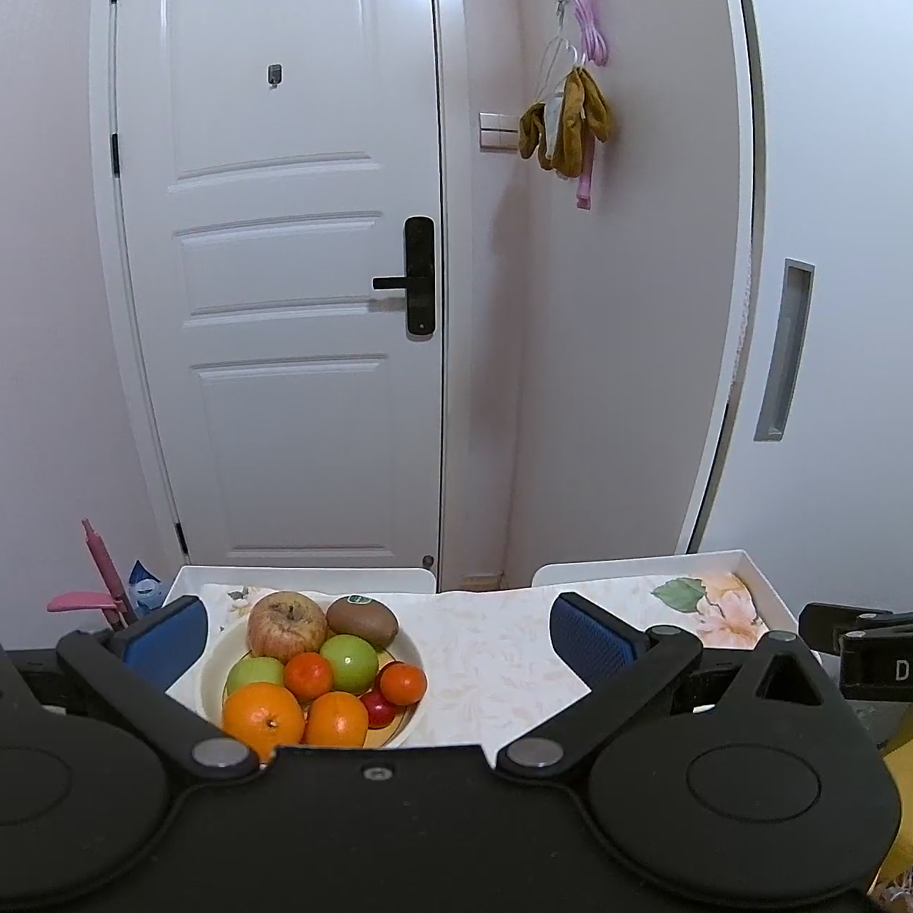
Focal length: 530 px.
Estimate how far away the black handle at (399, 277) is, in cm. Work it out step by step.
Physical size ≈ 13.1 cm
Endpoints: (377, 277), (435, 277)
Apparent size = 435 - 377 = 58 px
Depth = focal length * physical size / apparent size = 530 * 13.1 / 58 = 119.7 cm
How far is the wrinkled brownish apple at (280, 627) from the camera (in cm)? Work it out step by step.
Physical size ≈ 7.3 cm
Endpoints: (246, 639), (325, 612)
Apparent size = sqrt((325 - 246)^2 + (639 - 612)^2) = 83 px
Depth = focal length * physical size / apparent size = 530 * 7.3 / 83 = 46.6 cm
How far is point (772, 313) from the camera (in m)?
0.403
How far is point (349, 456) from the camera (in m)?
1.377
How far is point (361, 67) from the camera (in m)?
0.914
